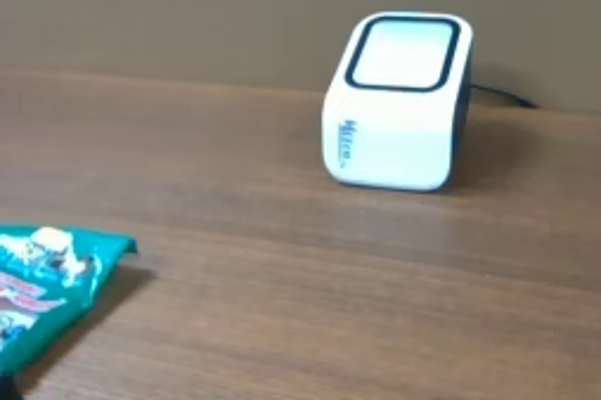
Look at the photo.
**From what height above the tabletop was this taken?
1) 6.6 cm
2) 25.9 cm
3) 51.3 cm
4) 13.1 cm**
2) 25.9 cm

